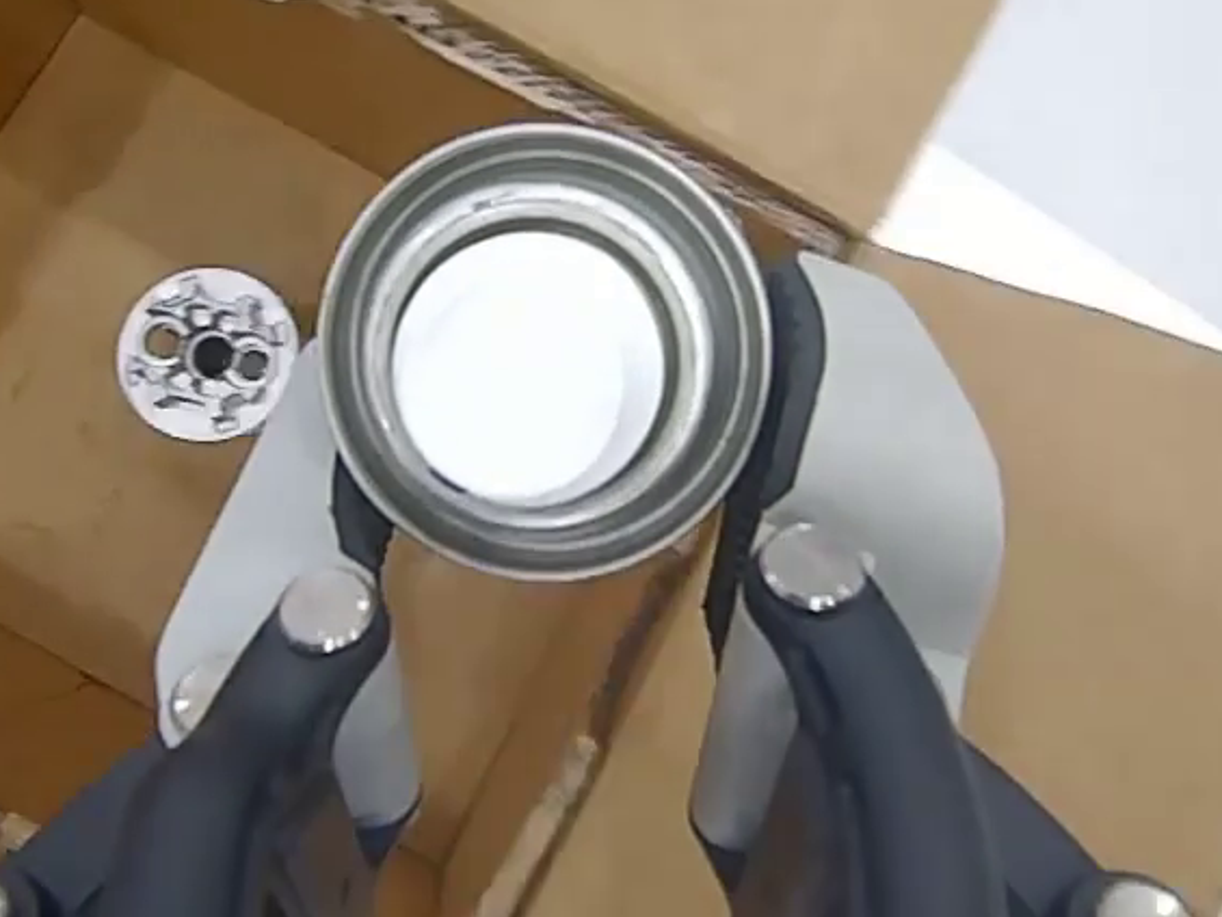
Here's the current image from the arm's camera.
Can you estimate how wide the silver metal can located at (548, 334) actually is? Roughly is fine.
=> 44mm.
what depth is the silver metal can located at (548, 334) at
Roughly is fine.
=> 101mm.
